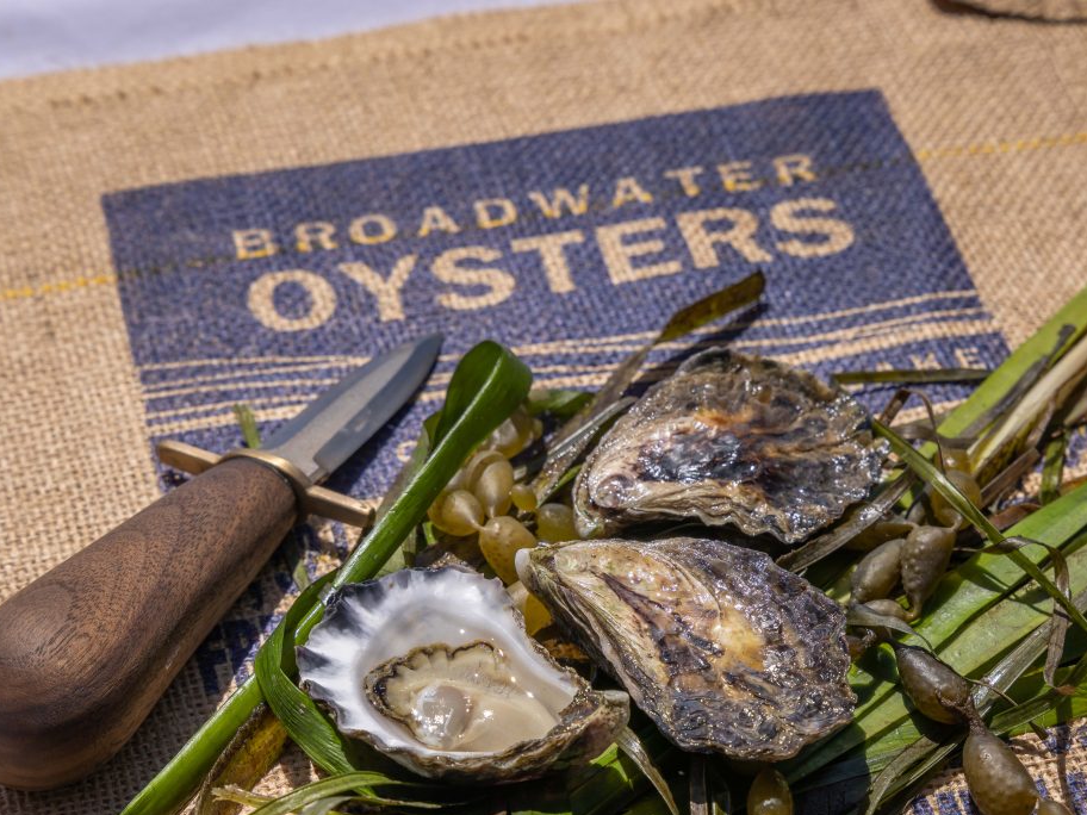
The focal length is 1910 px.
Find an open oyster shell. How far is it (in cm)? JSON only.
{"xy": [451, 680], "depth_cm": 42.8}
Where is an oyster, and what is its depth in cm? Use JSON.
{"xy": [703, 639], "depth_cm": 41.9}
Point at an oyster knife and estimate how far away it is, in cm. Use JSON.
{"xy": [155, 589], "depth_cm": 42.7}
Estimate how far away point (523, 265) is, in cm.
55.9
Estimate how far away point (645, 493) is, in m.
0.452
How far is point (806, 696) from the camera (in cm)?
41.2
